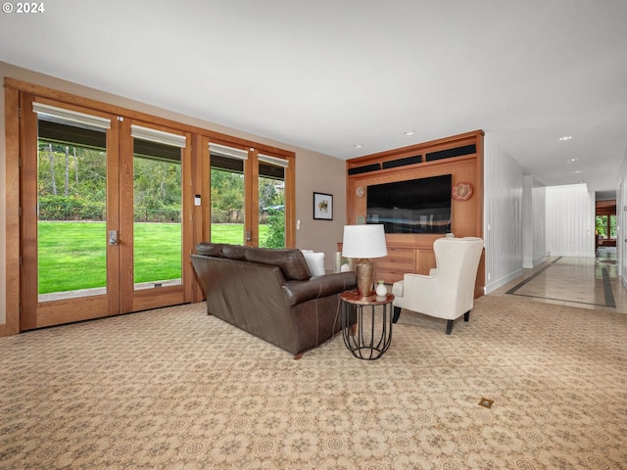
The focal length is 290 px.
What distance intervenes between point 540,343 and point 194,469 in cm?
308

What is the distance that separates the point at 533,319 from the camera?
3.54 meters

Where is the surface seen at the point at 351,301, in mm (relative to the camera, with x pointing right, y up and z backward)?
(300, -526, -2326)

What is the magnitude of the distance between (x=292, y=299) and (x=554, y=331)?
9.58 ft

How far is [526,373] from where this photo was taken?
7.26ft

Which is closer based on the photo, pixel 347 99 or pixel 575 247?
pixel 347 99

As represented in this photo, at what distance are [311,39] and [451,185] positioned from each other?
12.4ft

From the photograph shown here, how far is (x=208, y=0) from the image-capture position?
6.81ft

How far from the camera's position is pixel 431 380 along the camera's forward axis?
2.11 metres

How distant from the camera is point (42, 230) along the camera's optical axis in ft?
10.5

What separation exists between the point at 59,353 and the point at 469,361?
139 inches

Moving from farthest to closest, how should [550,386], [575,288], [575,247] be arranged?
1. [575,247]
2. [575,288]
3. [550,386]

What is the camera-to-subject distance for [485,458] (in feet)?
4.55

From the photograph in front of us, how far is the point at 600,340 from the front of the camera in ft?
9.43

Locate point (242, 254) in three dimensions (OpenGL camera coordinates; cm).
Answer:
(-68, -18, -281)

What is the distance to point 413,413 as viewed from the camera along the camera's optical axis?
1.73 meters

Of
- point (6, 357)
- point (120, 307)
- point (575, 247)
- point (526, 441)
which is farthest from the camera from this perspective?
point (575, 247)

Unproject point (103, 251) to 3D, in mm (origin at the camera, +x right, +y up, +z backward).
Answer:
(-2572, -198, -3578)

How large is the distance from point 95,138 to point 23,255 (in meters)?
1.52

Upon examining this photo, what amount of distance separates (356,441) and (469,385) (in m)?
1.03

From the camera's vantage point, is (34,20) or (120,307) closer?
(34,20)

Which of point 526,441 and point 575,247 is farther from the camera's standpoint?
point 575,247

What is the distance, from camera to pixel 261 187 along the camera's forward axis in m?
5.19
